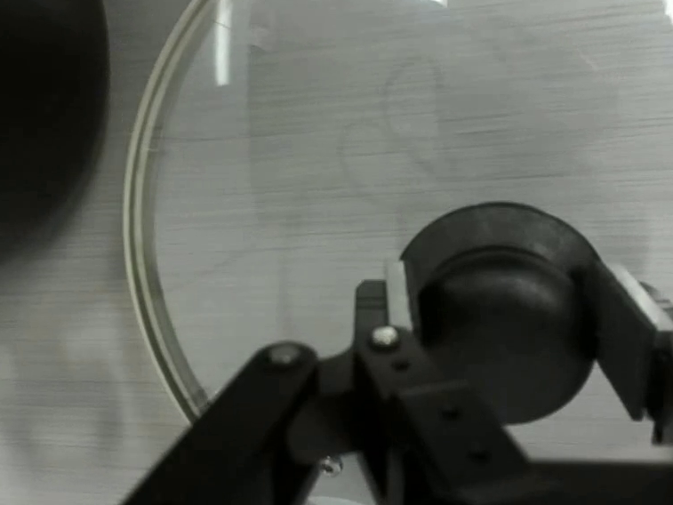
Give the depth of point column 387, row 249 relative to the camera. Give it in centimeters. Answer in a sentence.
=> In camera coordinates, point column 387, row 249 has a depth of 31.5 centimeters.
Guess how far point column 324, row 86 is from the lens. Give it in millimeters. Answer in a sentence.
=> Measured from the camera, point column 324, row 86 is 305 millimeters away.
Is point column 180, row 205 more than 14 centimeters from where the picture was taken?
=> Yes
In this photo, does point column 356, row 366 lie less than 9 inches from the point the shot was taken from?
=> Yes
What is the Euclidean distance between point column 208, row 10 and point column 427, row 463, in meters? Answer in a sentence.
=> Measured point to point, point column 208, row 10 and point column 427, row 463 are 0.160 meters apart.
